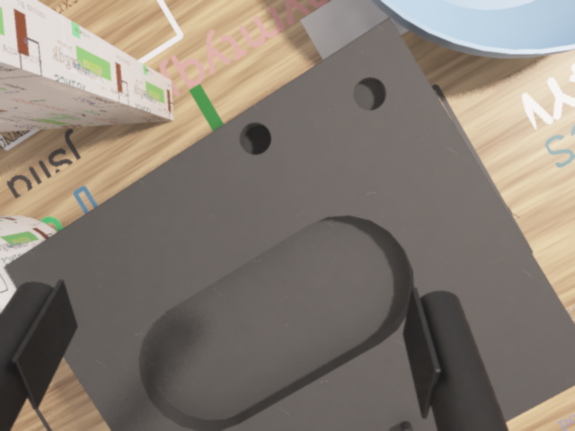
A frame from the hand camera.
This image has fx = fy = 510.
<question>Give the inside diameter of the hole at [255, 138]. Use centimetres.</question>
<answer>1.2 centimeters</answer>
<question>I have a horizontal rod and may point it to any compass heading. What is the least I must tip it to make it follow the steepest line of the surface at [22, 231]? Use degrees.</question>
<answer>90 deg</answer>
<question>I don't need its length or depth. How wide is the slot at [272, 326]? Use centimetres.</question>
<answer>5.3 centimeters</answer>
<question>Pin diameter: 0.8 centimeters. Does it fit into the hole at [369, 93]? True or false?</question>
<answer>True</answer>
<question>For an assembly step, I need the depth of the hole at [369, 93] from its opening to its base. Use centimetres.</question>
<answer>0.6 centimeters</answer>
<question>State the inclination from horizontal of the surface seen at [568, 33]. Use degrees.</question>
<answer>55 deg</answer>
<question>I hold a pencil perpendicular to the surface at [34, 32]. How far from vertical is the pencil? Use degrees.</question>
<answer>90 deg</answer>
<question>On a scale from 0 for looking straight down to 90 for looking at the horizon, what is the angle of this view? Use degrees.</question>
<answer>6 deg</answer>
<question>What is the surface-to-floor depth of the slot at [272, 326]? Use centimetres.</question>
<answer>1.0 centimeters</answer>
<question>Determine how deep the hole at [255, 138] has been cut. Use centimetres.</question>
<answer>1.2 centimeters</answer>
